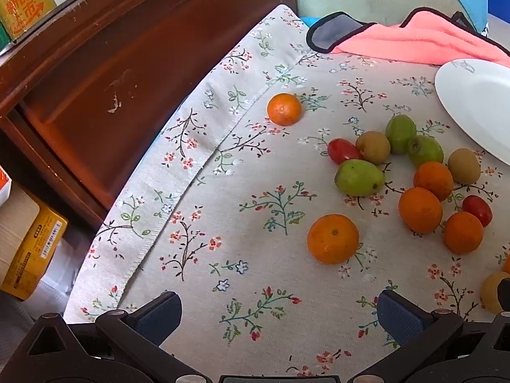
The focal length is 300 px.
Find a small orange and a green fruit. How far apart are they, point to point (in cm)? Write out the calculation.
Small orange: pixel (463, 230), depth ≈ 17.9 cm
Green fruit: pixel (357, 177), depth ≈ 21.1 cm
Offset in the image plane ≈ 7.8 cm
Depth offset = 21.1 − 17.9 = 3.2 cm
Total distance = √(offset in the image plane² + depth offset²) = √(7.8² + 3.2²) = 8.4 cm
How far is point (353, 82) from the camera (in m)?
0.303
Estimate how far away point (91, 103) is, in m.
0.193
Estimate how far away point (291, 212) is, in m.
0.228
